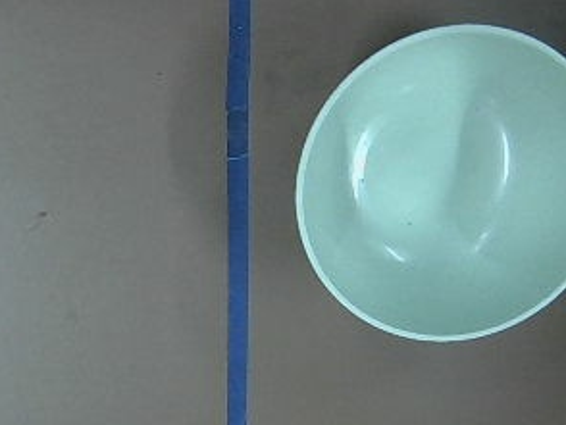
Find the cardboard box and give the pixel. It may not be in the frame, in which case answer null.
null

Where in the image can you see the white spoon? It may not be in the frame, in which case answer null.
null

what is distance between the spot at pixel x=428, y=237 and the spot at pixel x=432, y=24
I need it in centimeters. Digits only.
10.0

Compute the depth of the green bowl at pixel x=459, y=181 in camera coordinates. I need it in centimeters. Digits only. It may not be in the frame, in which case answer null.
43.7

